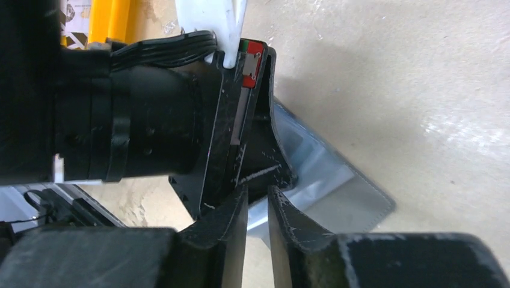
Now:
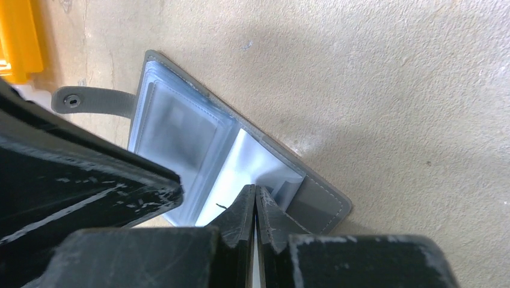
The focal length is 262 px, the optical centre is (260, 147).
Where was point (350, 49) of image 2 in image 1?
[412, 106]
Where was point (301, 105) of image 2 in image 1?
[369, 136]
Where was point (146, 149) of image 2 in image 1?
hidden
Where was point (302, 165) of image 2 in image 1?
[363, 177]
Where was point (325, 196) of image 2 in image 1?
[378, 200]
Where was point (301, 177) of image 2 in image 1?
[361, 186]
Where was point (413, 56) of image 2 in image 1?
[451, 117]
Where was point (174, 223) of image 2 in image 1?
hidden
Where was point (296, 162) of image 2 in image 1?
[359, 175]
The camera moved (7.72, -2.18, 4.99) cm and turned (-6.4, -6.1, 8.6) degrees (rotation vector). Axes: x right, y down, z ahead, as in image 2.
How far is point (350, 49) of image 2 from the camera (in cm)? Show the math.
Match in image 1: (412, 106)
Lens distortion: small
Without the rotation = (412, 106) rotated by (6.4, 6.1, -8.6) degrees = (446, 44)
Shift in x = 446 - 350 = 96 px
Pixels from centre = 446 - 260 = 186 px
Depth = (focal length * move right - pixels from centre * move ahead) / shift = (262 * 7.72 - 186 * 4.99) / 96 = (2022.64 - 928.14) / 96 = 1094.5 / 96 = 11.4 cm
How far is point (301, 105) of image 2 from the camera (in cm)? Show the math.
Match in image 1: (369, 136)
Lens distortion: small
Without the rotation = (369, 136) rotated by (6.4, 6.1, -8.6) degrees = (400, 86)
Shift in x = 400 - 301 = 99 px
Pixels from centre = 400 - 260 = 140 px
Depth = (focal length * move right - pixels from centre * move ahead) / shift = (262 * 7.72 - 140 * 4.99) / 99 = (2022.64 - 698.6) / 99 = 1324.04 / 99 = 13.4 cm
